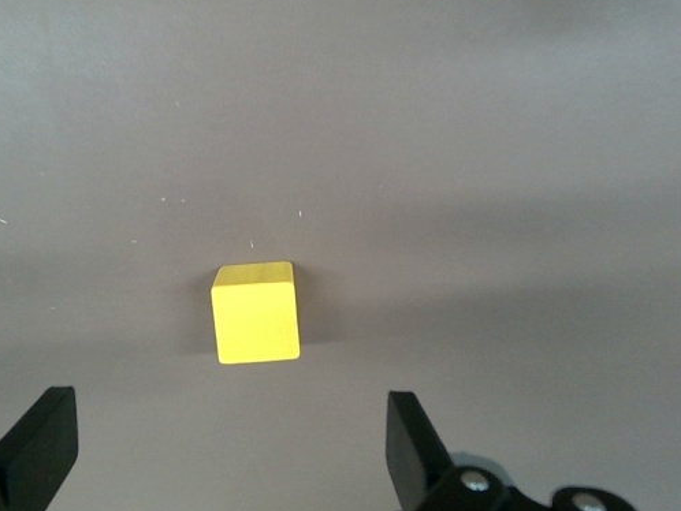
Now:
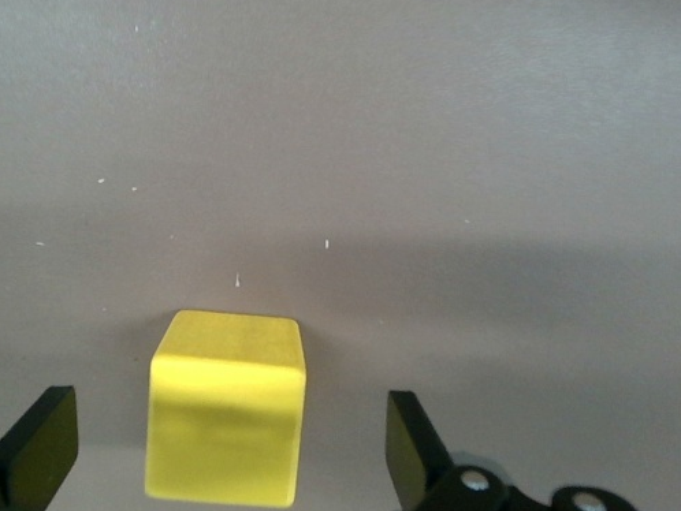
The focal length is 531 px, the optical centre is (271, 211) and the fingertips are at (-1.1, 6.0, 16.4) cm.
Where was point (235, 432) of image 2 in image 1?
[262, 322]
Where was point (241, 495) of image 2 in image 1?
[271, 355]
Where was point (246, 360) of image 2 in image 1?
[261, 282]
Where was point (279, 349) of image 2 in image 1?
[279, 275]
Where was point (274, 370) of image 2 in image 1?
[276, 285]
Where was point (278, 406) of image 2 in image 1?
[282, 304]
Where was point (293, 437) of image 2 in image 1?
[293, 319]
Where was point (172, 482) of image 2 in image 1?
[232, 353]
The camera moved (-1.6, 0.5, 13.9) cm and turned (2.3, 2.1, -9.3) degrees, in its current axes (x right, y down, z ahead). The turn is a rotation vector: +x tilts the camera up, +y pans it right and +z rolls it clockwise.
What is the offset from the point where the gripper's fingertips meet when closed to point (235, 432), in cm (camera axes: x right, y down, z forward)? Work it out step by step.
Match in image 1: (262, 322)
Lens distortion: small
With the camera's turn undone = (262, 322) rotated by (-2.3, -2.1, 9.3) degrees = (223, 340)
Disparity in y = 340 - 432 = -92 px
Pixels from centre = 340 - 211 = 129 px
Depth = (focal length * move down - pixels from centre * move ahead) / disparity = (531 * 0.5 - 129 * 13.9) / (-92) = (265.5 - 1793.1) / (-92) = -1527.6 / (-92) = 16.6 cm
Right of the camera = (x - centre x) * depth / focal length = (235 - 271) * 16.6 / 531 = -1.1 cm
Down from the camera = (y - centre y) * depth / focal length = (432 - 211) * 16.6 / 531 = 6.9 cm
From the fingertips = (right, down, depth) - fingertips = (-1.1, 6.9, 16.6) - (-1.1, 6.0, 16.4) = (0.0, 0.9, 0.2) cm
Would the fingertips close on that exact spot? yes
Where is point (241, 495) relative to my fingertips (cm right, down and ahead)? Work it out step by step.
Match in image 1: (271, 355)
Lens distortion: small
With the camera's turn undone = (271, 355) rotated by (-2.3, -2.1, 9.3) degrees = (226, 375)
Disparity in y = 375 - 495 = -120 px
Pixels from centre = 375 - 211 = 164 px
Depth = (focal length * move down - pixels from centre * move ahead) / disparity = (531 * 0.5 - 164 * 13.9) / (-120) = (265.5 - 2279.6) / (-120) = -2014.1 / (-120) = 16.8 cm
Right of the camera = (x - centre x) * depth / focal length = (241 - 271) * 16.8 / 531 = -0.9 cm
Down from the camera = (y - centre y) * depth / focal length = (495 - 211) * 16.8 / 531 = 9.0 cm
From the fingertips = (right, down, depth) - fingertips = (-0.9, 9.0, 16.8) - (-1.1, 6.0, 16.4) = (0.2, 3.0, 0.4) cm
Would the fingertips close on that exact spot? no
